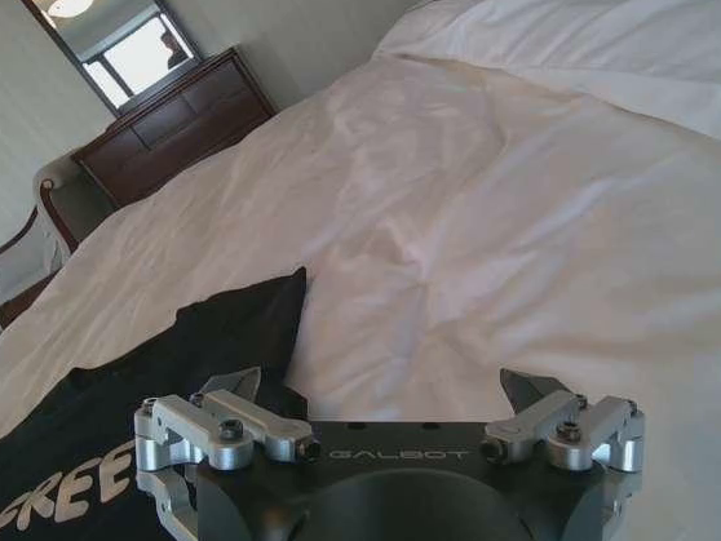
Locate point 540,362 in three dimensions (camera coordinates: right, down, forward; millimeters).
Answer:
(107, 54, 301)

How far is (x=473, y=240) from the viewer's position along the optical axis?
423mm

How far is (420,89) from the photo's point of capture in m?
0.872

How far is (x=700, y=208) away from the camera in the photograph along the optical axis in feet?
1.031

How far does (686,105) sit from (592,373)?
21.7cm

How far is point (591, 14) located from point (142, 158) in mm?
2993

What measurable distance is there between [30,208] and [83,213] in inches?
29.95

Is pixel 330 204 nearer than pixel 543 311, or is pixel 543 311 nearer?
pixel 543 311

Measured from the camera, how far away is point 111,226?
1.509 m

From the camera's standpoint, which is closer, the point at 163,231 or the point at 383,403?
the point at 383,403

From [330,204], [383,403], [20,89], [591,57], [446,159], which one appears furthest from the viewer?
[20,89]

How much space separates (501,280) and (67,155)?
129.02 inches

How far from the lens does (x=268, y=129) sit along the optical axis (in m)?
1.427

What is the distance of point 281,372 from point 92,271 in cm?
97.5

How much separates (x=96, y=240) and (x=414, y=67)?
102.3 centimetres

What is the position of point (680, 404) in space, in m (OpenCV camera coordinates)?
(0.147, 0.062, 0.232)

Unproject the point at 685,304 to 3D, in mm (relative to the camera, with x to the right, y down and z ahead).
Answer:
(172, 18, 267)

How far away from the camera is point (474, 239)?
0.423 metres

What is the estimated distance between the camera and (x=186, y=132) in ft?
9.847

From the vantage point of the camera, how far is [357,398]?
1.198ft

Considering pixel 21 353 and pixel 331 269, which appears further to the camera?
pixel 21 353

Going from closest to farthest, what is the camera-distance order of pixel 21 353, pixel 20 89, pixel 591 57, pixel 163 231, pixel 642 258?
pixel 642 258, pixel 591 57, pixel 21 353, pixel 163 231, pixel 20 89

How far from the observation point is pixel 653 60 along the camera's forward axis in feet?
1.275
